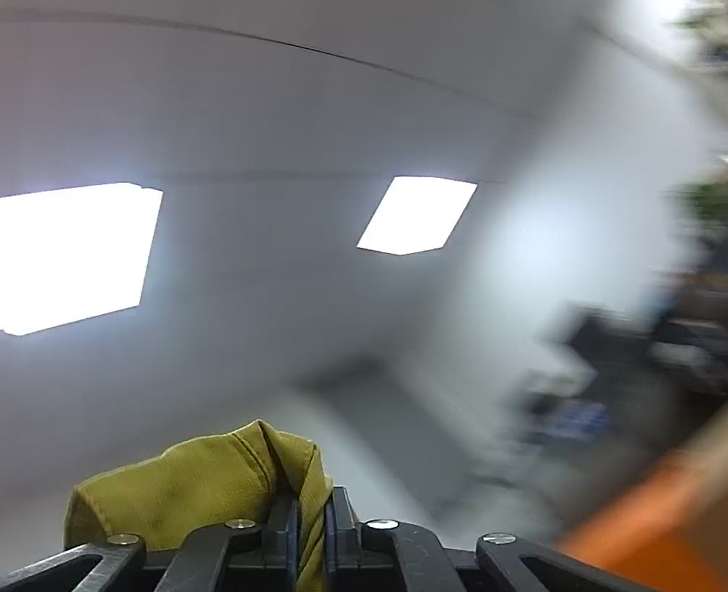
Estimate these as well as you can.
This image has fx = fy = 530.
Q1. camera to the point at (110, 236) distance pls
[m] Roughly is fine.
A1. Around 2.17 m

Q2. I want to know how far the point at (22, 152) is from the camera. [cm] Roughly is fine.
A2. Around 168 cm

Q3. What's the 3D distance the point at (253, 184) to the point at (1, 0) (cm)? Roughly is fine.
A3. Around 157 cm

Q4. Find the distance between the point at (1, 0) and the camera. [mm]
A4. Around 1292 mm

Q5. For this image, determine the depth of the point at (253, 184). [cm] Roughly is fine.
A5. Around 267 cm

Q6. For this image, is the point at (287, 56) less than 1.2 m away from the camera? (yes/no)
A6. No

